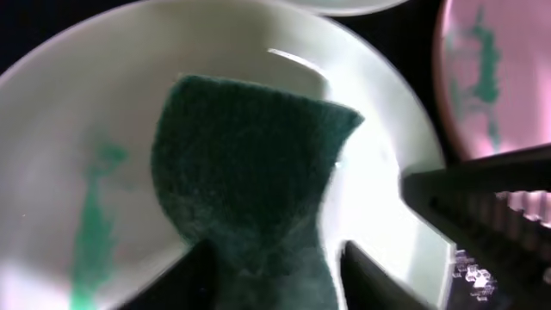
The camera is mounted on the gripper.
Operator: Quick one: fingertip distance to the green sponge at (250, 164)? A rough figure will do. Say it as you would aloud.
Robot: Three centimetres
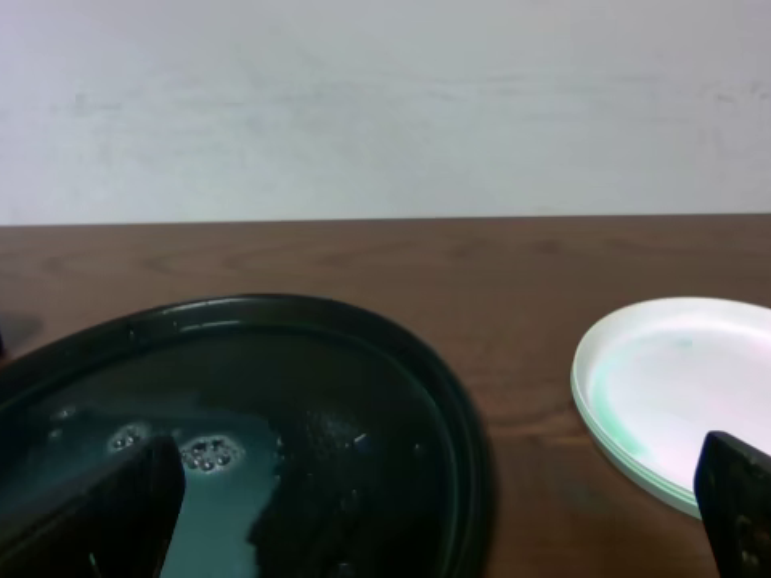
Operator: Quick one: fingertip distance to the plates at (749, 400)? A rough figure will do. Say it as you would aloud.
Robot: Thirty-one centimetres
